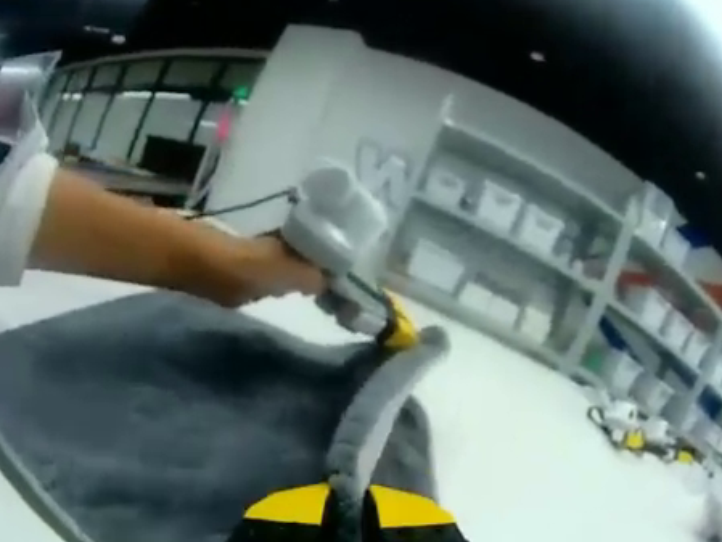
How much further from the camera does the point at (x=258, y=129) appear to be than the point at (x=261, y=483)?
Looks like 255 cm.

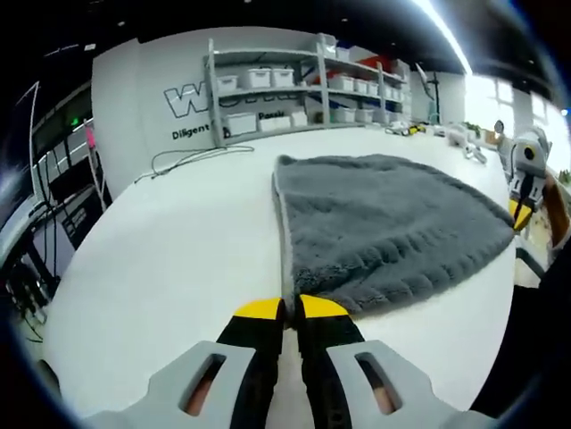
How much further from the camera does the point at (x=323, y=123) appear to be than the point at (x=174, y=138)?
Looks like 39 cm.

